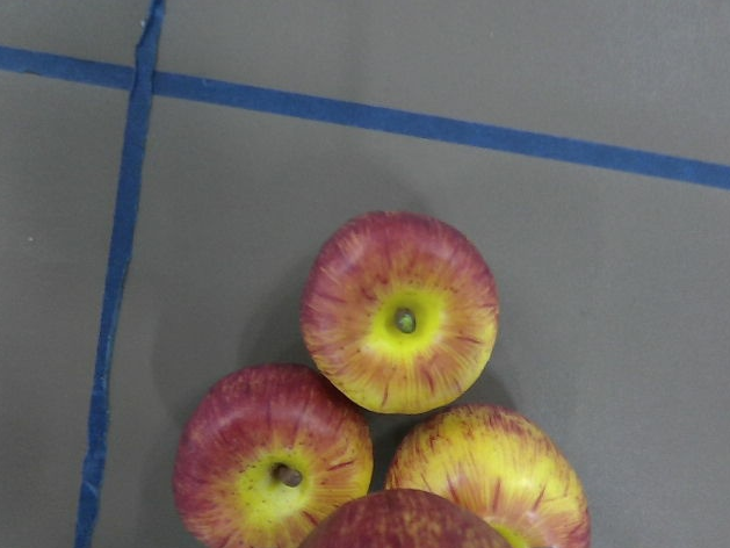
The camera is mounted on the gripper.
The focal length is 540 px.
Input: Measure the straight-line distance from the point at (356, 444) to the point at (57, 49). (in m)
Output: It comes to 0.201 meters.
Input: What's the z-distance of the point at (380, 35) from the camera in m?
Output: It's roughly 0.222 meters from the lens.
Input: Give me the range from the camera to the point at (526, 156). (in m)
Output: Depth: 0.225 meters.
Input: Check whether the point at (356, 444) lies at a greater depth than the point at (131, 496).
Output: Nope.
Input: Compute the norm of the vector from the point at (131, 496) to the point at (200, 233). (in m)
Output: My estimate is 0.122 meters.
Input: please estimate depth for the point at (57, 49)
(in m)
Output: 0.224 meters, roughly.
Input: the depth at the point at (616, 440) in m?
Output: 0.235 meters from the camera.
